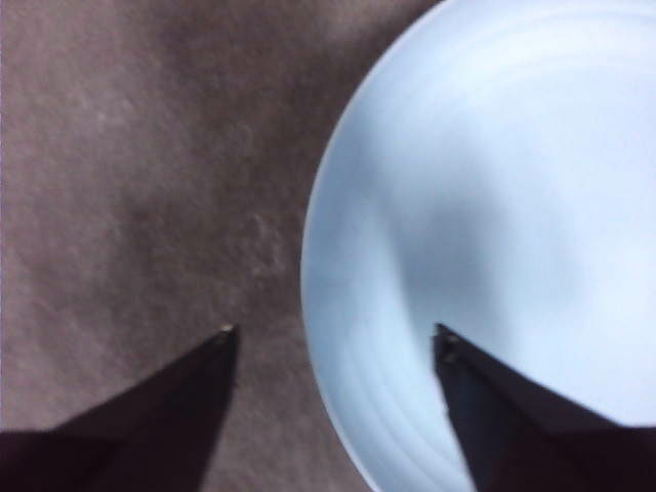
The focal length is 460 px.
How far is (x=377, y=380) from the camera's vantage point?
15.6 cm

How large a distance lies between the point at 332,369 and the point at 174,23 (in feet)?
0.436

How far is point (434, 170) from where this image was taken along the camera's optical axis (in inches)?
6.28

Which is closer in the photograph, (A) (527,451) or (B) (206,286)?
(A) (527,451)

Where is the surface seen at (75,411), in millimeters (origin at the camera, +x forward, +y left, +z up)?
(160, 89, -56)

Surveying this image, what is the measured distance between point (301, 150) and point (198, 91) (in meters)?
0.042

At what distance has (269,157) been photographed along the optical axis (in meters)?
0.165

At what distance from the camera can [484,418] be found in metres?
0.101

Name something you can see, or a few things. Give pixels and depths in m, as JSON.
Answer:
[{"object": "plate", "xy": [492, 227], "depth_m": 0.160}]

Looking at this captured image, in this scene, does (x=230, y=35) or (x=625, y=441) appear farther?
(x=230, y=35)

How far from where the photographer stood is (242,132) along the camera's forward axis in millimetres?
165

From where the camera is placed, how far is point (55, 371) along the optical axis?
0.160 metres

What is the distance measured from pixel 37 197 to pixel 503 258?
163 mm

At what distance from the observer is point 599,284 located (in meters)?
0.160

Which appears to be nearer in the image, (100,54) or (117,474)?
(117,474)

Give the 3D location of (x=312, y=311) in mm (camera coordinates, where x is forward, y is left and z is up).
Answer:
(141, 7, -20)

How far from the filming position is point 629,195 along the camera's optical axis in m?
0.160

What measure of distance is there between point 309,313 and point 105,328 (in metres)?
0.075
